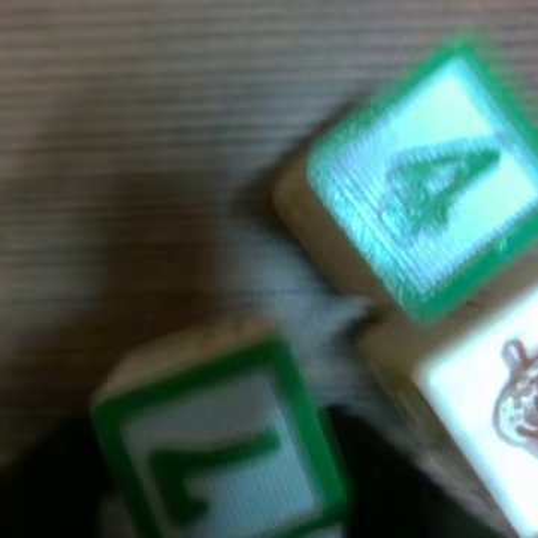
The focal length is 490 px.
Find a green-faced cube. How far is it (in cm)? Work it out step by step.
Position in the image: (214, 438)
Edges: (119, 485), (314, 407)
Size in pixels = √((314 − 119)² + (485 − 407)²) = 210 px
Real size ≈ 3.0 cm
Distance from the camera = focal length × real size ÷ size in pixels = 490 × 3.0 ÷ 210 = 7.0 cm
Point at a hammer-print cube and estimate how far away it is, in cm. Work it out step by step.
Position in the image: (431, 187)
Edges: (365, 107), (491, 275)
Size in pixels = √((491 − 365)² + (275 − 107)²) = 210 px
Real size ≈ 2.9 cm
Distance from the camera = focal length × real size ÷ size in pixels = 490 × 2.9 ÷ 210 = 6.8 cm
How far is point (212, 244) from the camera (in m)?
0.098
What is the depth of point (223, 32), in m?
0.098
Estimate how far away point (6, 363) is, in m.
0.099
